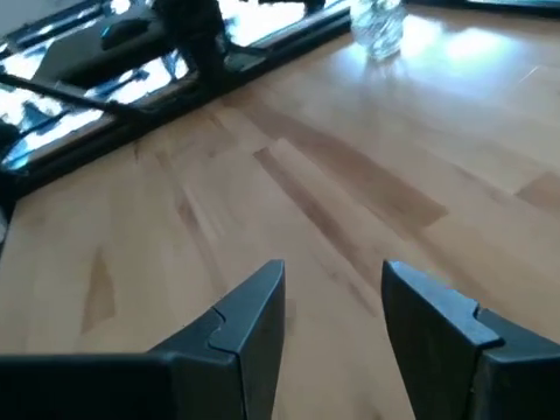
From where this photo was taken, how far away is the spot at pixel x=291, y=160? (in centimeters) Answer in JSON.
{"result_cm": 42.1}
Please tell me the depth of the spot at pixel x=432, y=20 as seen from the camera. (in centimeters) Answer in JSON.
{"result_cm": 59.8}
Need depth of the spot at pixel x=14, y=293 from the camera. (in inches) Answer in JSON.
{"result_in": 15.9}
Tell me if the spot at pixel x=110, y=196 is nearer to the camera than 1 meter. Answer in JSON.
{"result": true}
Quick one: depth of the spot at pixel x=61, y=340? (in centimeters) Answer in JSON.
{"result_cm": 32.8}
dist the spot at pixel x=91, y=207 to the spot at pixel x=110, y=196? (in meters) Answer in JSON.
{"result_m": 0.025}
